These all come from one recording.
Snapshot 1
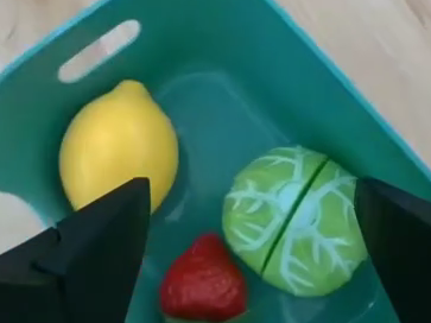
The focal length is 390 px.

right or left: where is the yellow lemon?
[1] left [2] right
1
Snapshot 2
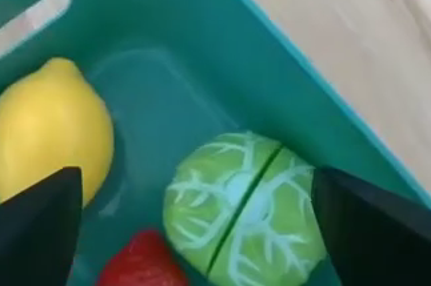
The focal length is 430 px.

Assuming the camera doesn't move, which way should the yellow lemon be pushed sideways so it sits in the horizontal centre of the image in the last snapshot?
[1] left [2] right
2
